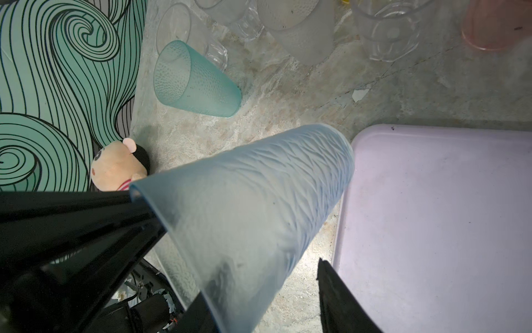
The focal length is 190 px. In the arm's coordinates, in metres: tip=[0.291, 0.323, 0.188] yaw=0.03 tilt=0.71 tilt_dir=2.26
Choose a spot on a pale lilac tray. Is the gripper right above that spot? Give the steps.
Pale lilac tray: pixel (433, 258)
Where the gripper would land: (333, 213)
Error right in the image: about 0.104 m
Error up in the image: about -0.037 m
Image right, in the arm's axes = (cos(yaw), sin(yaw)) = (cos(0.03), sin(0.03)) = (1.000, 0.030)
Image up, in the arm's axes = (-sin(yaw), cos(yaw)) = (-0.030, 1.000)
Move = error right * image right + error up * image up = 0.104 * (1.000, 0.030) + (-0.037) * (-0.030, 1.000) = (0.105, -0.034) m
Goal = tip + move = (0.291, 0.323) + (0.105, -0.034) = (0.396, 0.289) m
Distance to move = sqrt(0.105^2 + (-0.034)^2) = 0.110 m
Lined up (within 0.02 m)? 0.110 >= 0.02, so no
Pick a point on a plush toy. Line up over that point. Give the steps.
Plush toy: pixel (120, 162)
Where the gripper would land: (333, 213)
Error right in the image: about -0.407 m
Error up in the image: about 0.078 m
Image right, in the arm's axes = (cos(yaw), sin(yaw)) = (cos(0.03), sin(0.03)) = (1.000, 0.030)
Image up, in the arm's axes = (-sin(yaw), cos(yaw)) = (-0.030, 1.000)
Move = error right * image right + error up * image up = -0.407 * (1.000, 0.030) + 0.078 * (-0.030, 1.000) = (-0.409, 0.066) m
Goal = tip + move = (0.291, 0.323) + (-0.409, 0.066) = (-0.118, 0.389) m
Distance to move = sqrt((-0.409)^2 + 0.066^2) = 0.414 m
Lined up before the move (within 0.02 m)? 0.414 >= 0.02, so no
